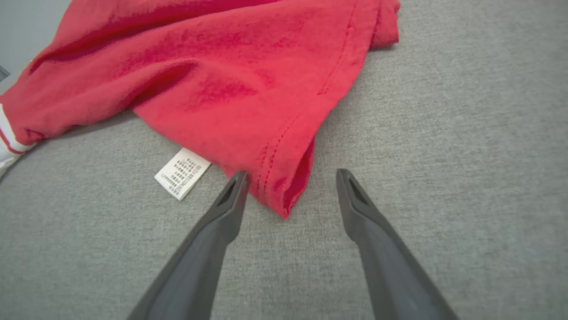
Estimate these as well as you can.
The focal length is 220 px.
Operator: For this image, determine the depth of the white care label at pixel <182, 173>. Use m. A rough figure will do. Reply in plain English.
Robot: Roughly 0.13 metres.
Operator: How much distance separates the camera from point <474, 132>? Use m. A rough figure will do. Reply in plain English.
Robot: Estimated at 0.10 metres.
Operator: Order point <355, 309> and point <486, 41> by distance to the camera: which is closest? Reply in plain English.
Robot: Point <355, 309>, it seems.
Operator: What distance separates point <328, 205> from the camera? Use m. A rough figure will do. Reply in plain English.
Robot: The camera is 0.11 metres from point <328, 205>.
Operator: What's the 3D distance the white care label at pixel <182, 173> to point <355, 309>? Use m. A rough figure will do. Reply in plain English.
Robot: My estimate is 0.11 metres.
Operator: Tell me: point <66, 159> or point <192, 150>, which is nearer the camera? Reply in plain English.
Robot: That would be point <192, 150>.
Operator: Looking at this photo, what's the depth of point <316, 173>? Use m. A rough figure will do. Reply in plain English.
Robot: Its depth is about 0.11 metres.
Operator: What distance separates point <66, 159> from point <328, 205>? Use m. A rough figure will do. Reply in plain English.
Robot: Best guess: 0.20 metres.
